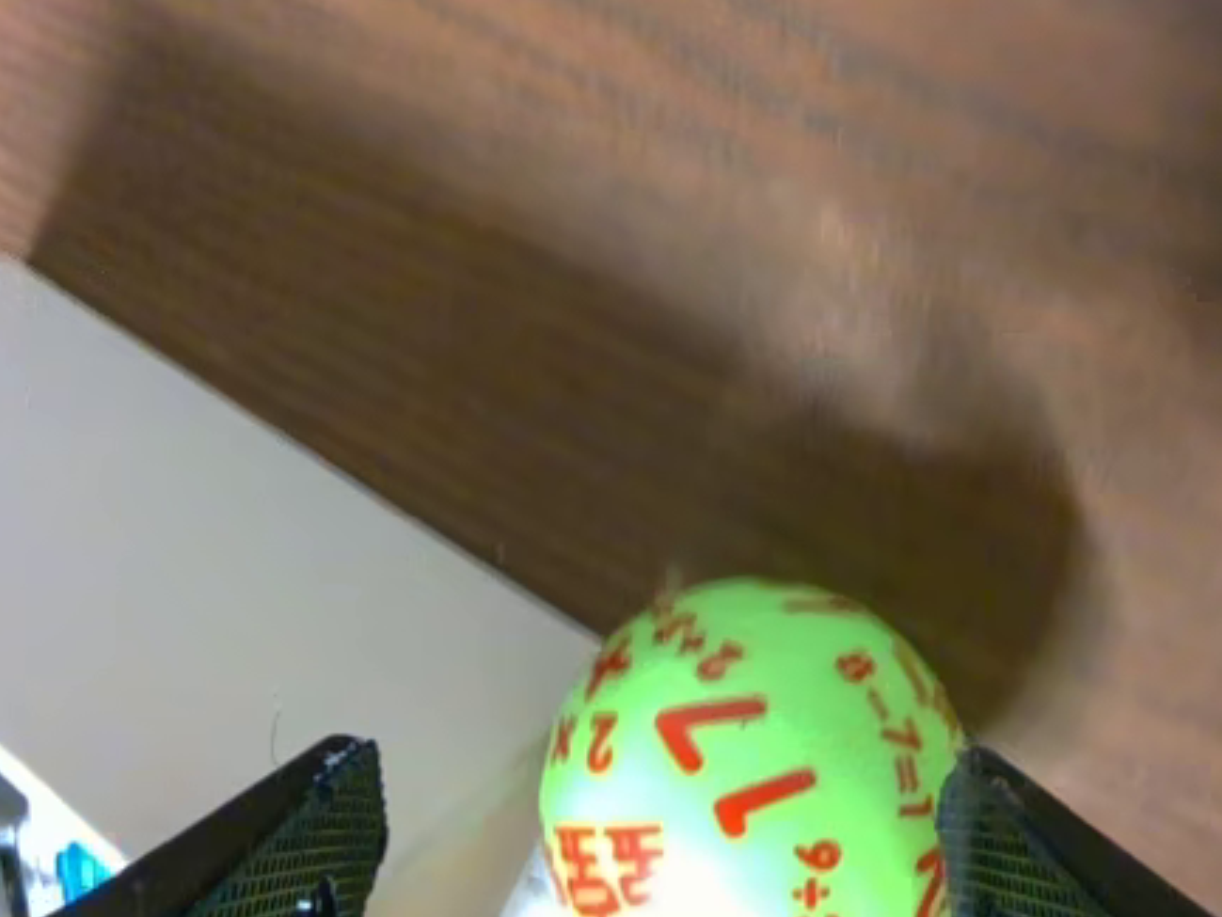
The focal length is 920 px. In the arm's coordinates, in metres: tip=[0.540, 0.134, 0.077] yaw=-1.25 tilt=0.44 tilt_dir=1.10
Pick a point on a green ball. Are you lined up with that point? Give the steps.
Green ball: at (754, 735)
Going straight down, the gripper lands at: (714, 726)
Error right in the picture ≈ 0.005 m
Error up in the picture ≈ -0.002 m
Picture right, in the arm's axes = (cos(yaw), sin(yaw)) = (cos(-1.25), sin(-1.25)) = (0.315, -0.949)
Picture up, in the arm's axes = (-sin(yaw), cos(yaw)) = (0.949, 0.315)
Move = error right × picture right + error up × picture up = 0.005 × (0.315, -0.949) + (-0.002) × (0.949, 0.315) = (0.000, -0.005) m
New position = tip + move = (0.540, 0.134) + (0.000, -0.005) = (0.540, 0.129) m
Distance to move = √(0.000² + (-0.005)²) = 0.005 m
Lined up (within 0.02 m)? 0.005 < 0.02, so yes
